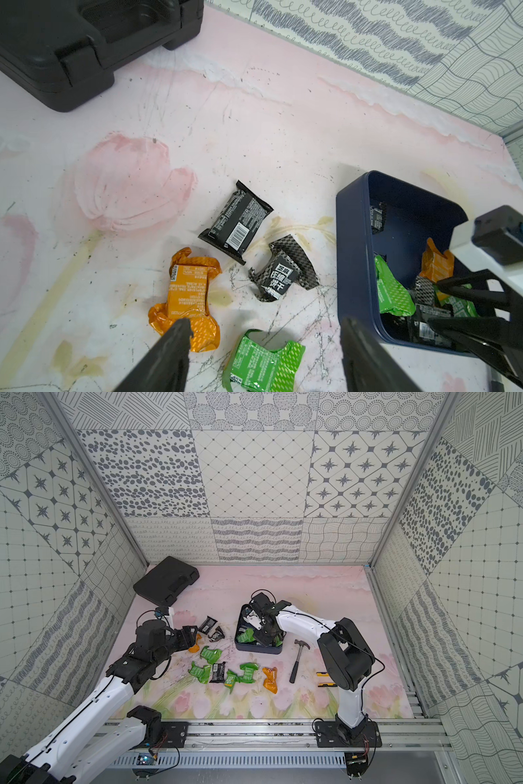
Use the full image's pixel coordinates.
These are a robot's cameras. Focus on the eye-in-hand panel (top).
In the plane at right angles to the fingers, the tool must move to align with the green wrapper at (262, 364) by 0.3 cm to the left and 12.5 cm down.
In the gripper's forward direction, the gap from the tips to the green wrapper at (262, 364) measures 5.9 cm.
The left/right displacement of the orange wrapper at (190, 296) relative to the tool tip is 6.6 cm to the left.
The orange wrapper at (190, 296) lies at roughly 20.5 cm from the camera.
